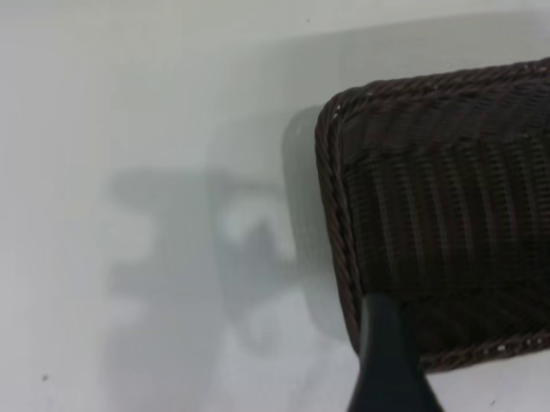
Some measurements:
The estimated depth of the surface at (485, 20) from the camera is 48.1 cm.
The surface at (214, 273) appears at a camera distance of 43.8 cm.
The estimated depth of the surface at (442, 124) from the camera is 40.6 cm.
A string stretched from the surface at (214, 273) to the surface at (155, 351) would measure 7.8 cm.
